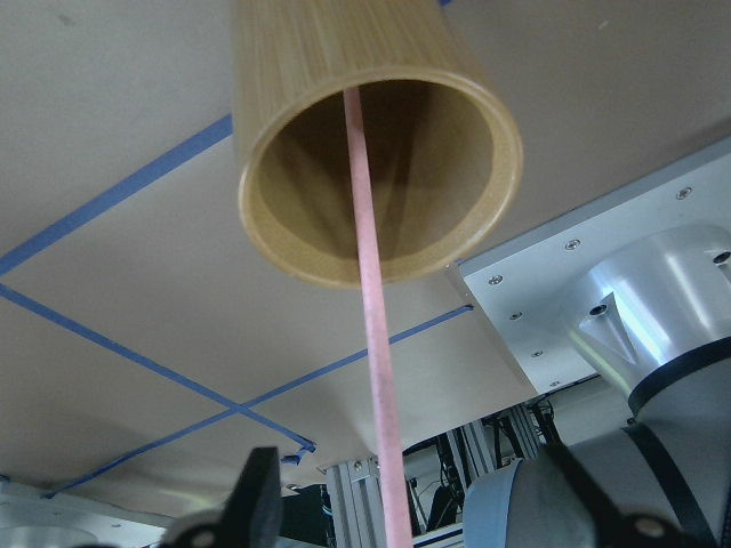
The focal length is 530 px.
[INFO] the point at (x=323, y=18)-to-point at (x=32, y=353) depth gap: 9.3 inches
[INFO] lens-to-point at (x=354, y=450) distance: 24.6 inches
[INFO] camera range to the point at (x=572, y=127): 12.3 inches
